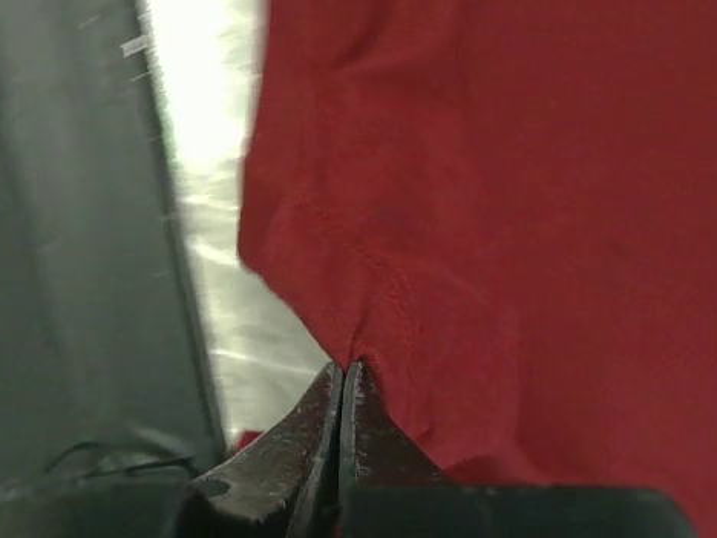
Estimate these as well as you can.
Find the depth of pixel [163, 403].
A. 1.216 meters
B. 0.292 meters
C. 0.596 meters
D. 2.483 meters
B.
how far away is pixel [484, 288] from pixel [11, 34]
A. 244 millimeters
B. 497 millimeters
A.
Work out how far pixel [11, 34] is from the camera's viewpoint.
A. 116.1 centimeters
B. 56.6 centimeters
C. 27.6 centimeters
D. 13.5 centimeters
C.
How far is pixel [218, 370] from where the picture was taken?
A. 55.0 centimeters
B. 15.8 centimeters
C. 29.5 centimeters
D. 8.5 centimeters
C.
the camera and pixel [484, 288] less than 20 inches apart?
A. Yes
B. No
A.
